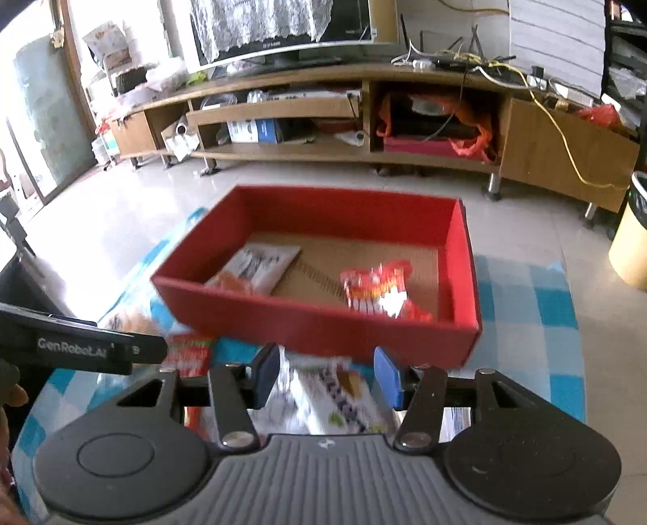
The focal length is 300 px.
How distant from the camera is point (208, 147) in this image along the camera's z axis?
1.088 m

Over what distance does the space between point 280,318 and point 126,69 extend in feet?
6.252

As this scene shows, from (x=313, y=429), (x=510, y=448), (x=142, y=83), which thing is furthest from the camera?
(x=142, y=83)

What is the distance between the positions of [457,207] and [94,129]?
2.766 metres

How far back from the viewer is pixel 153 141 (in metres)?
1.199

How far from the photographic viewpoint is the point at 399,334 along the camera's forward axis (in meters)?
0.205

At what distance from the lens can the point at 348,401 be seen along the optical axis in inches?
7.67

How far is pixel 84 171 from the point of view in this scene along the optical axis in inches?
72.37

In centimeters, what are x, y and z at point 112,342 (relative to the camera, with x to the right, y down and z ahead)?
(-17.0, 4.9, 19.3)

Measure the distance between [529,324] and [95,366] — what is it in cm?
40.3

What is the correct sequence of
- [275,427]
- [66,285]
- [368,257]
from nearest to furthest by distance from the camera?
[275,427], [368,257], [66,285]

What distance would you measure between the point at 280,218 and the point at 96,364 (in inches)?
10.88

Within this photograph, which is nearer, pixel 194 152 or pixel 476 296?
pixel 476 296

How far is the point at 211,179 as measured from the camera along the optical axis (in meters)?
1.142

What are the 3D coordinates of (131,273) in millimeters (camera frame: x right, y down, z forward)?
(-278, -11, 367)

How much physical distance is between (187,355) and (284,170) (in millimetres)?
969

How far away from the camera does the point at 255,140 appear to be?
1.027 meters

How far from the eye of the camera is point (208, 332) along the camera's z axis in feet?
0.933

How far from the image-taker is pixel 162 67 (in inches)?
40.53

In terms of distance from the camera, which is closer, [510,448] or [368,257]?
[510,448]

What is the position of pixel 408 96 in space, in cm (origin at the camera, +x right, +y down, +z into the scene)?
(24.1, -53.9, 73.7)

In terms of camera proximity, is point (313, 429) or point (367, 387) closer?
point (313, 429)
